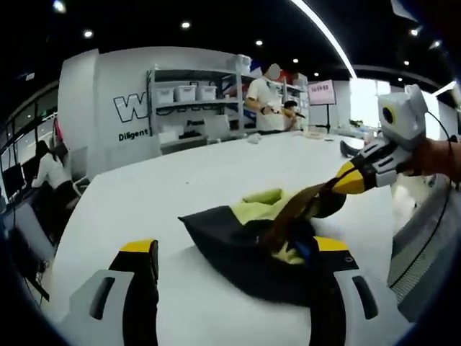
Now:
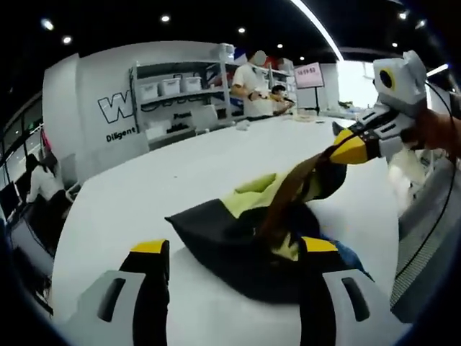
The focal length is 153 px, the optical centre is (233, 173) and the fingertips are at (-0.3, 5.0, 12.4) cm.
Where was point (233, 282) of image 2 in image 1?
[236, 281]
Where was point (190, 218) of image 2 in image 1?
[202, 220]
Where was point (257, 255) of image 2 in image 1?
[259, 258]
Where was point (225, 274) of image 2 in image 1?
[231, 273]
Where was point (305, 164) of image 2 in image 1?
[309, 190]
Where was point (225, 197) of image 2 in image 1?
[233, 205]
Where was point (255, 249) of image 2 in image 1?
[258, 252]
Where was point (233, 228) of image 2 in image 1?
[240, 234]
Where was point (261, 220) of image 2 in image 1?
[266, 229]
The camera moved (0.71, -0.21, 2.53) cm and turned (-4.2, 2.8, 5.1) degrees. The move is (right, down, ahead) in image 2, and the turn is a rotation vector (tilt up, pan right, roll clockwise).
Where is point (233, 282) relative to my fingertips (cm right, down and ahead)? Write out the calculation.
Same point in image 1: (236, 281)
Lens distortion: large, but it has little effect on this depth
Without the rotation = (236, 281) rotated by (4.2, -2.8, -5.1) degrees = (237, 265)
Disparity in y = 265 − 282 = -17 px
Pixels from centre = 265 − 173 = 92 px
Depth = (focal length × move down − pixels from centre × move ahead) ÷ disparity = (153 × (-0.21) − 92 × 2.53) ÷ (-17) = (-32.13 − 232.76) ÷ (-17) = -264.89 ÷ (-17) = 15.6 cm
Right of the camera ≈ -0.1 cm
Down from the camera ≈ 13.6 cm
Offset = (right, down, depth) − fingertips = (-0.1, 13.6, 15.6) − (-0.3, 5.0, 12.4) = (0.2, 8.6, 3.2) cm
Would the fingertips close on that exact spot? no
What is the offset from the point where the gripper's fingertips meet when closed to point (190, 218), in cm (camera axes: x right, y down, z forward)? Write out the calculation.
Same point in image 1: (202, 220)
Lens distortion: small
Without the rotation = (202, 220) rotated by (4.2, -2.8, -5.1) degrees = (199, 211)
Disparity in x = 199 − 190 = 9 px, too small to triangulate
Estimated depth ≈ 19.8 cm
Right of the camera ≈ -6.0 cm
Down from the camera ≈ 6.3 cm
Offset = (right, down, depth) − fingertips = (-6.0, 6.3, 19.8) − (-0.3, 5.0, 12.4) = (-5.7, 1.3, 7.4) cm
Would the fingertips close on that exact spot? no
